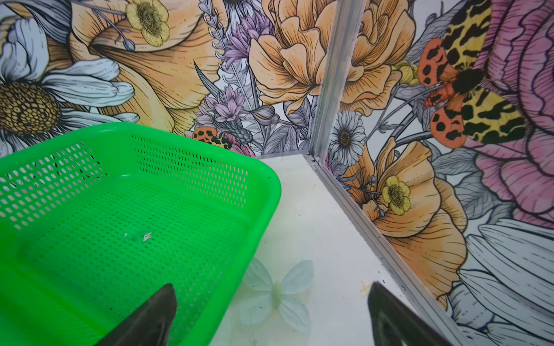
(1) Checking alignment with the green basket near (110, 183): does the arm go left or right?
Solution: left
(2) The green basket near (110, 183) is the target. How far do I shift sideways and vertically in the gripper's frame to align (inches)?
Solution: left by 12.2 inches and down by 3.2 inches
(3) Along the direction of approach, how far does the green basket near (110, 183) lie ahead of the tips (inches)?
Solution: about 11.0 inches
